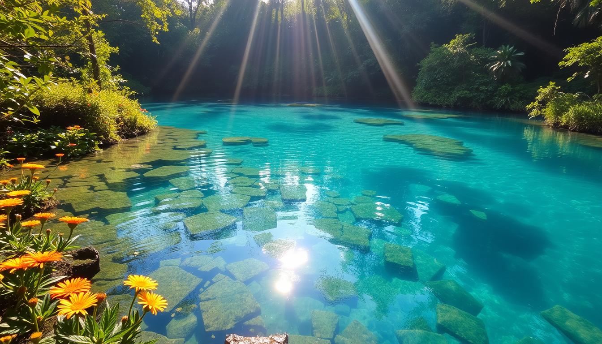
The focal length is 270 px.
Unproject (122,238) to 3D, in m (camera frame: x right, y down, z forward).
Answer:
(-2.15, 0.80, 3.23)

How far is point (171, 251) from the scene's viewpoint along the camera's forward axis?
122 inches

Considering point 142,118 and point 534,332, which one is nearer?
point 534,332

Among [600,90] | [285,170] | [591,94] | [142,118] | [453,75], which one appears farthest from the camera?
[453,75]

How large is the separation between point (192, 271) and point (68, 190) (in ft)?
10.1

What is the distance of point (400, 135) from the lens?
10.6m

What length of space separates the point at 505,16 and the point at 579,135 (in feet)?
49.7

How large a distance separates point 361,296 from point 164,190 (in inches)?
152

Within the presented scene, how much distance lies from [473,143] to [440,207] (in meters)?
6.44

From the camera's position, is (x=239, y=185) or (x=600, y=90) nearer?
(x=239, y=185)

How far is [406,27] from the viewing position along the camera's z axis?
81.4 feet

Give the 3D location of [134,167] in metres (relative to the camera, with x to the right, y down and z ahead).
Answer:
(-3.62, -0.10, 5.81)

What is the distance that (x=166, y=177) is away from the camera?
17.7 feet

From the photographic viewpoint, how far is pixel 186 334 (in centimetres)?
208

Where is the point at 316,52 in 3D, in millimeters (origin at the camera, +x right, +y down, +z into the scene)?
(1990, -15370, 34531)

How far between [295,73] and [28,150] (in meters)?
32.7

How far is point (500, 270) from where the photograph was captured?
3.17 m

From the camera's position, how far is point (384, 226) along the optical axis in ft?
12.9

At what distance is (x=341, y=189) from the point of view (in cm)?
530

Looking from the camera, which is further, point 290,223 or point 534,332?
point 290,223

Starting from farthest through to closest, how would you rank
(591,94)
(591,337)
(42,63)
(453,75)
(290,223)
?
(453,75) → (591,94) → (290,223) → (591,337) → (42,63)

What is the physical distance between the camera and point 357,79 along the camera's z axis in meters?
30.6

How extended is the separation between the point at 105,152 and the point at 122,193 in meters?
3.21
